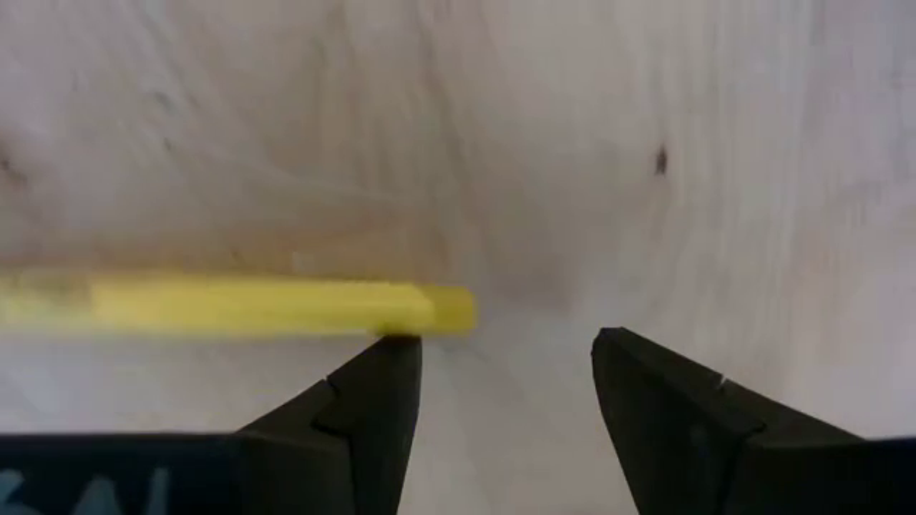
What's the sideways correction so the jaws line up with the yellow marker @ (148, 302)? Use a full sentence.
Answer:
Centering the tool tip on the yellow marker @ (148, 302) calls for a sideways translation of 7.4 cm to the left.
